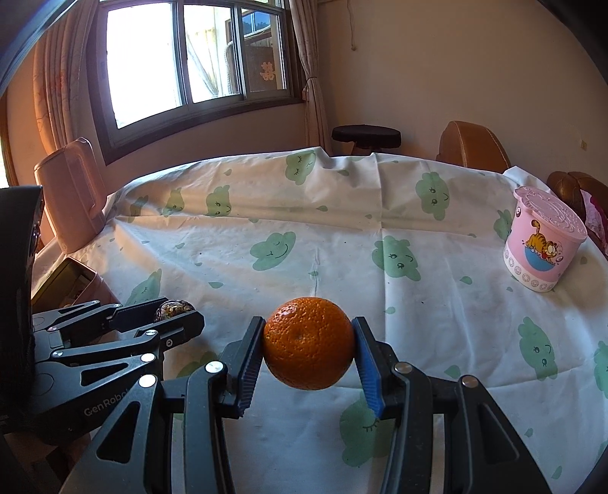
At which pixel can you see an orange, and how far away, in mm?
(308, 343), 94 mm

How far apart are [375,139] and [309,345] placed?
6.188 feet

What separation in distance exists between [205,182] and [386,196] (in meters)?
0.258

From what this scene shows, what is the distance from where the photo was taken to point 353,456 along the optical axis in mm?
91

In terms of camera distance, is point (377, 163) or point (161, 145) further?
point (161, 145)

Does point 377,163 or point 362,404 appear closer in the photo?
point 362,404

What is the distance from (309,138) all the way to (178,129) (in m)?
1.345

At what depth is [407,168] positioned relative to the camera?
0.262 meters

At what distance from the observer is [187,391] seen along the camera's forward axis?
2.35 inches

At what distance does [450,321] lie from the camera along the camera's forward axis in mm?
152

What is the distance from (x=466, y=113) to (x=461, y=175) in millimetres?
2090

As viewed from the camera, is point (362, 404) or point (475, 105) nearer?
point (362, 404)

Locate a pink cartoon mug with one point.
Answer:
(541,241)

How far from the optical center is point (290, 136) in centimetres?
188.7

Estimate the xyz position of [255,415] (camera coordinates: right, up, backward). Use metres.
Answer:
(-0.031, -0.093, -0.116)

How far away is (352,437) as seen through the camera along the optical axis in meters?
0.100

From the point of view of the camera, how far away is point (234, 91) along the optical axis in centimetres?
135.4

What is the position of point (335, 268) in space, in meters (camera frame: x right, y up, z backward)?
(0.026, -0.006, -0.210)

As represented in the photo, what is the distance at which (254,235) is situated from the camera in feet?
0.870
